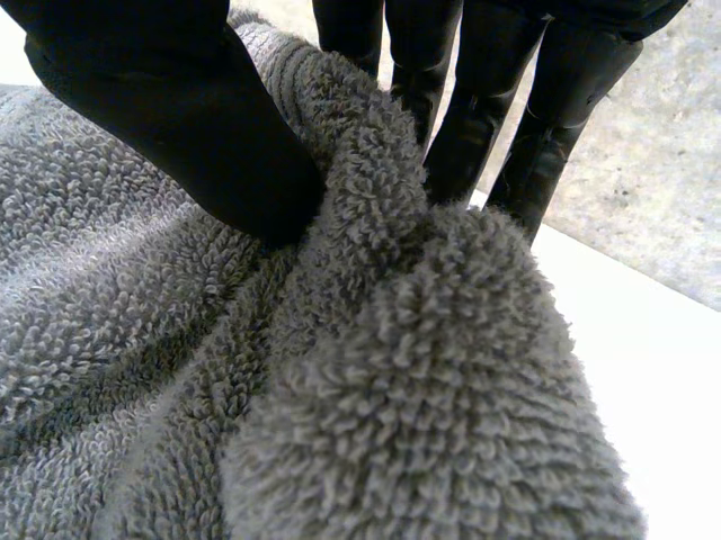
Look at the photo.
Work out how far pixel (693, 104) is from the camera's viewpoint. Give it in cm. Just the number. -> 47.1
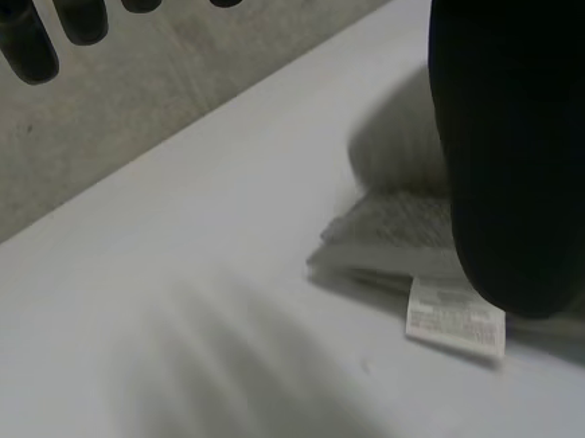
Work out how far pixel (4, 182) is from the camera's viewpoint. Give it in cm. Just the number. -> 60.6
